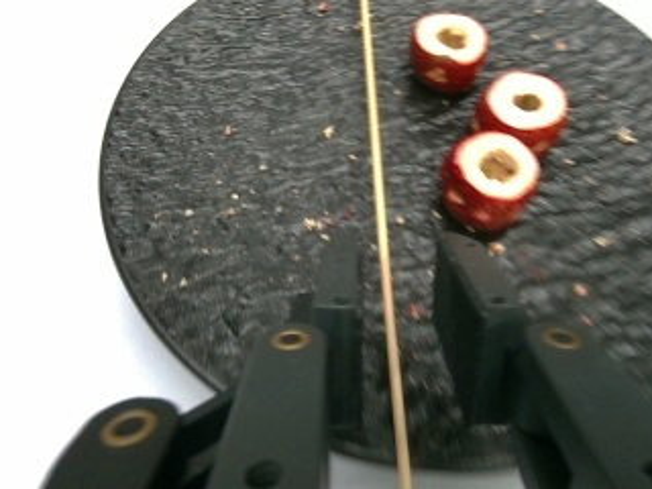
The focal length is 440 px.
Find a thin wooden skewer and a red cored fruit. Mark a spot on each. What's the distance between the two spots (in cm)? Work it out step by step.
Thin wooden skewer: pixel (398, 412), depth ~ 10.9 cm
Red cored fruit: pixel (492, 170), depth ~ 14.0 cm
Gap across the image ~ 7.3 cm
Depth gap = 14.0 - 10.9 = 3.1 cm
Distance = sqrt(gap across the image**2 + depth gap**2) = sqrt(7.3**2 + 3.1**2) = 7.9 cm
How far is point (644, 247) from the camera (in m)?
0.14
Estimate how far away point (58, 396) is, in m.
0.13
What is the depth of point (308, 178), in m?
0.15
